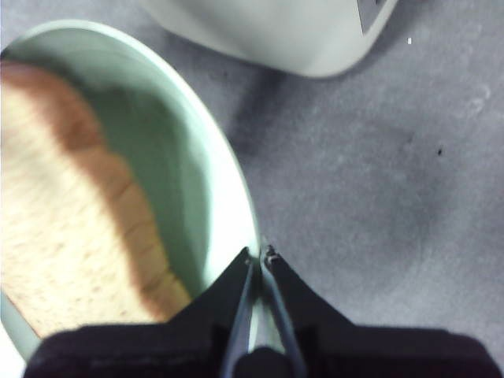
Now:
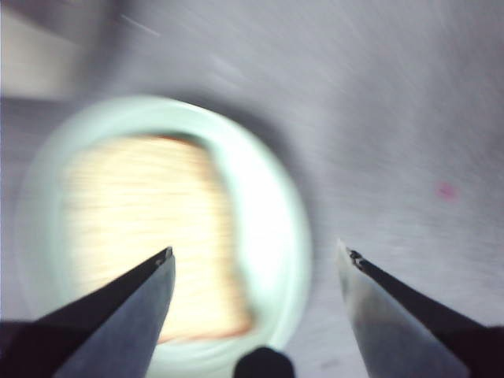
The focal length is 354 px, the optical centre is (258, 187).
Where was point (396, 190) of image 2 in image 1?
out of view
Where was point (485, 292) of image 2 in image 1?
out of view
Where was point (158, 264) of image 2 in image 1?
on the gripper
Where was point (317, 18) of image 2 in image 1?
out of view
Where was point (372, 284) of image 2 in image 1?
on the gripper
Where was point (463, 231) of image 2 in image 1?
out of view
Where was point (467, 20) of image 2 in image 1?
out of view
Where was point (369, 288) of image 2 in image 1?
on the gripper
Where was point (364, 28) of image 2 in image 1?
out of view
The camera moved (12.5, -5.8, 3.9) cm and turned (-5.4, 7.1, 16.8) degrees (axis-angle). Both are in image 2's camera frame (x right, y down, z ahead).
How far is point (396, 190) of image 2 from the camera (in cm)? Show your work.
Match in image 1: out of view, so can't triangulate
Depth ≈ 22.0 cm
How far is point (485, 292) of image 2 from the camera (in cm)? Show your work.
Match in image 1: out of view, so can't triangulate
Depth ≈ 20.5 cm
